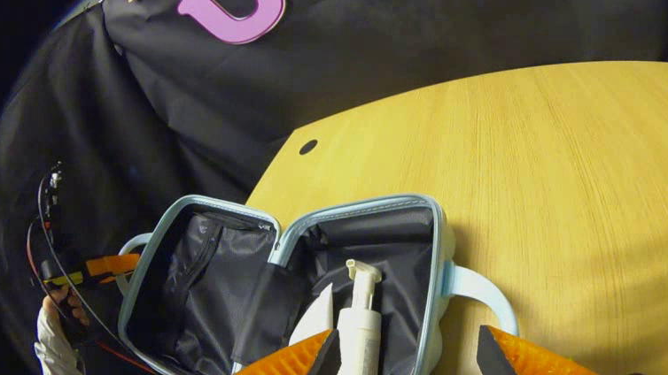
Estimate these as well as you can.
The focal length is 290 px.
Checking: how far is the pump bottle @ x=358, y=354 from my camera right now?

212 millimetres.

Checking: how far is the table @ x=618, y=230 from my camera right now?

176 millimetres.

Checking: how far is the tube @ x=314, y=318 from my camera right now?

286 millimetres.

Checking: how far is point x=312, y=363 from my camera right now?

102 millimetres.

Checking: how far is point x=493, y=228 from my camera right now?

275 millimetres.

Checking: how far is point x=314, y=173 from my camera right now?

595 millimetres.

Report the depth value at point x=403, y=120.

545 millimetres.

